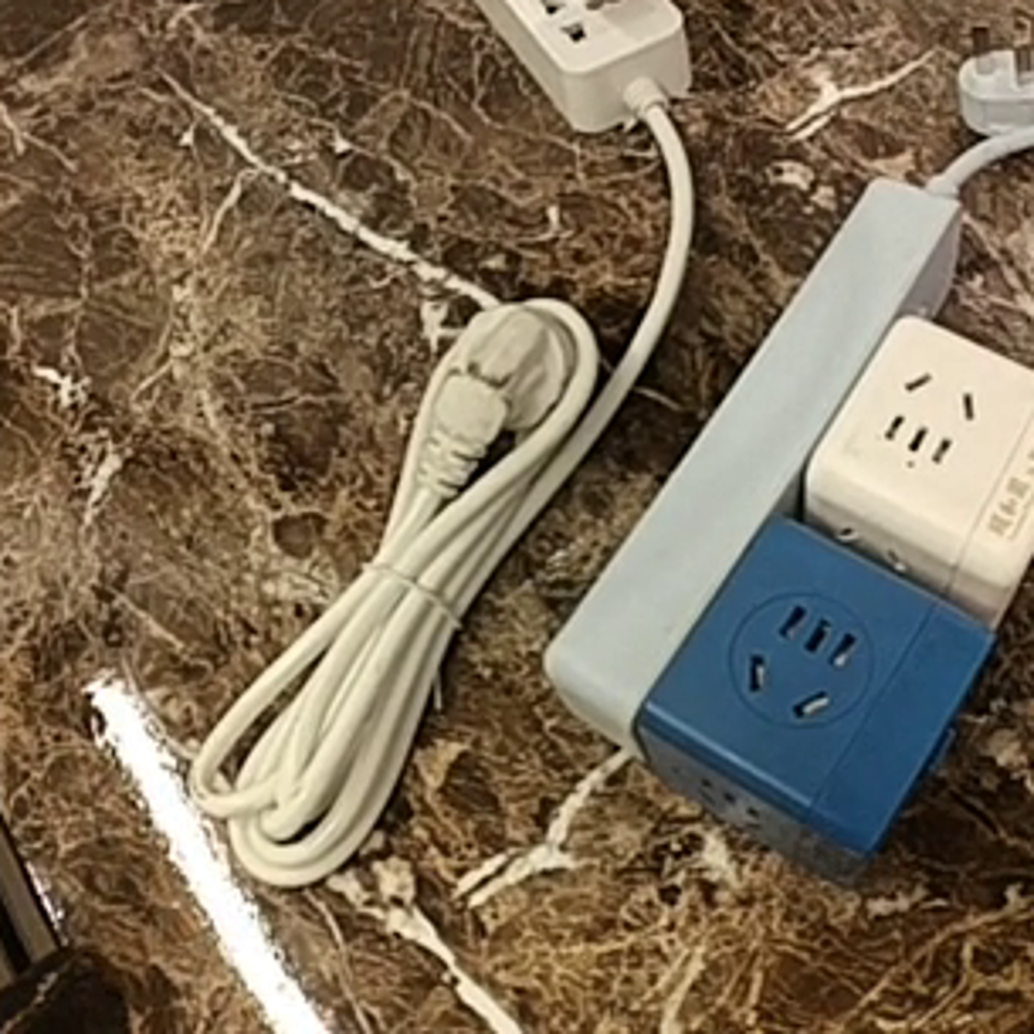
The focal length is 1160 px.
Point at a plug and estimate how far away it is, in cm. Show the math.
Position in the image: (801, 713)
Endpoints: (697, 629), (929, 769)
Apparent size = √((929 − 697)² + (769 − 629)²) = 271 px
True size ≈ 5.9 cm
Distance = focal length × true size ÷ apparent size = 1160 × 5.9 ÷ 271 = 25.3 cm
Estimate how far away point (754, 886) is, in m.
0.28
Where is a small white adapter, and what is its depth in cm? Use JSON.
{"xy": [944, 462], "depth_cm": 26.6}
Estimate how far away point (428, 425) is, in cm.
32.3
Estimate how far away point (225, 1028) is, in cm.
27.4
